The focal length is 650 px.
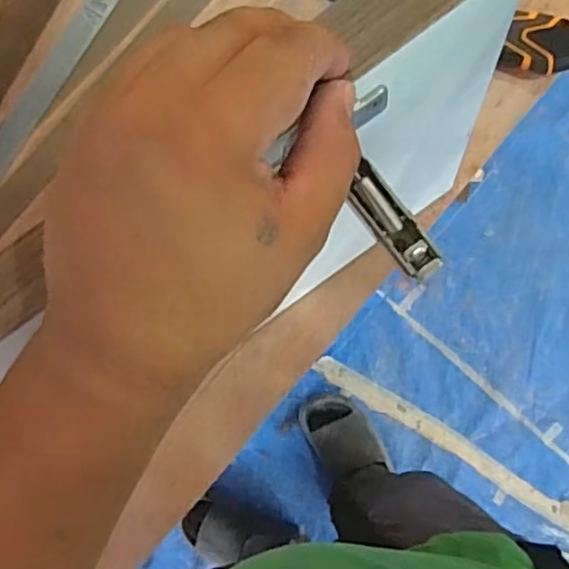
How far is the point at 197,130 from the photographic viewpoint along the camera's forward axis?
0.573ft

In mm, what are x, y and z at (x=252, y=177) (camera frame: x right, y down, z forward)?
(-9, -31, 187)

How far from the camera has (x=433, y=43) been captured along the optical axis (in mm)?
253

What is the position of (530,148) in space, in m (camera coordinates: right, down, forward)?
(0.484, -0.270, 1.291)

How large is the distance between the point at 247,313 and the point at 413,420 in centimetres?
112.6

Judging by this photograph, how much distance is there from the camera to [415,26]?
0.236 meters

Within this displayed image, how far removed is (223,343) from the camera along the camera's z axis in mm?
208

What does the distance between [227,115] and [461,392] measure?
1.178 m

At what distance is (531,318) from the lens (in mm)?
1273

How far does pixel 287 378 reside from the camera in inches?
21.86

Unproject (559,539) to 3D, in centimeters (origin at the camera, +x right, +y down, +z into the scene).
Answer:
(49.4, 45.7, 120.1)

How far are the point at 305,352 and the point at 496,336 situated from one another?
82.3cm

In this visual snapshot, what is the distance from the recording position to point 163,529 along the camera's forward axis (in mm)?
550

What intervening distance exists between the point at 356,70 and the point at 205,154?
0.089 meters

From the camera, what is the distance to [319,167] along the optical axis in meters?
0.215

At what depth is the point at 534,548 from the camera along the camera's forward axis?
50.1 centimetres

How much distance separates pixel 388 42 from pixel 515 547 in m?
0.390

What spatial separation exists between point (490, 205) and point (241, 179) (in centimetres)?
119.6
